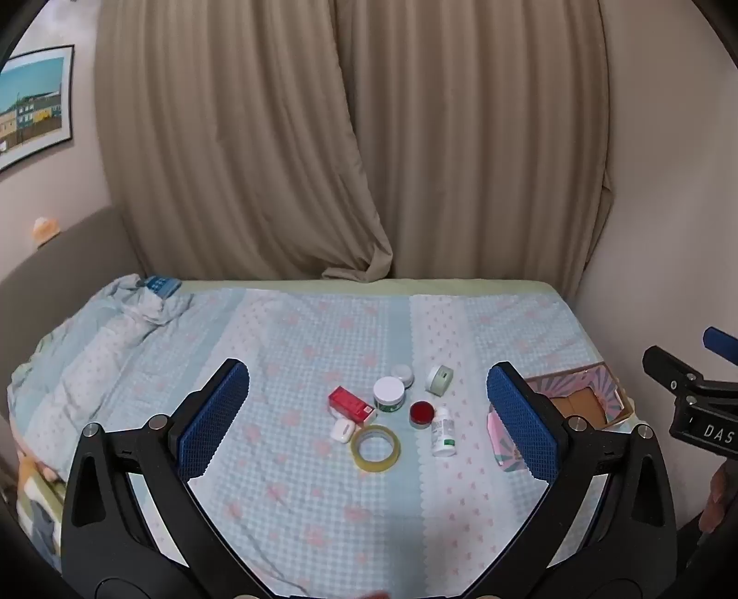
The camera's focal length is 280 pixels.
> Using depth, how far is the spot at (441, 292) from the spot at (544, 188)?
Approximately 22.7 in.
> what depth is the spot at (441, 292) at
Approximately 39.8 in.
> Which of these is closer to the viewer: the spot at (494, 259) or the spot at (544, 188)?
The spot at (544, 188).
> For my depth test, please say which of the spot at (574, 320) and the spot at (590, 371) is the farther object.
The spot at (574, 320).
> Depth to the spot at (592, 370), please.
Approximately 20.5 in.
> What depth does the camera see the spot at (574, 325) at?
Approximately 30.1 in.
